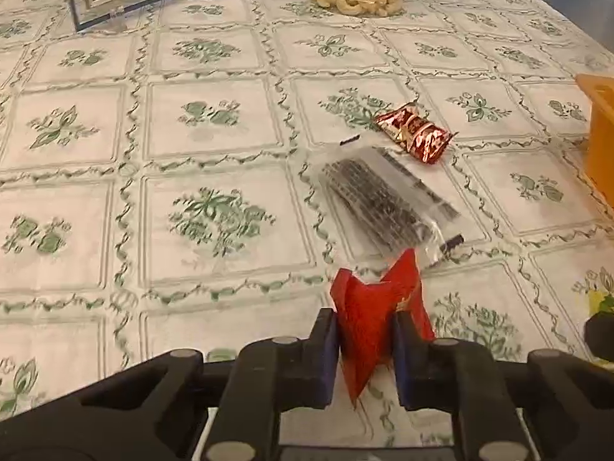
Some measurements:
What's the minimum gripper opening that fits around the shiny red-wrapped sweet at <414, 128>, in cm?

2.5 centimetres

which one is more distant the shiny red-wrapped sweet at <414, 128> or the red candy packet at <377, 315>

the shiny red-wrapped sweet

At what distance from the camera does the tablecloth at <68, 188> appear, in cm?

21.6 centimetres

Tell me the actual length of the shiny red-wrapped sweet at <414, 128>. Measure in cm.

4.7 centimetres

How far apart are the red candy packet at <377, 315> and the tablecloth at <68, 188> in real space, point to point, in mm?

188 millimetres

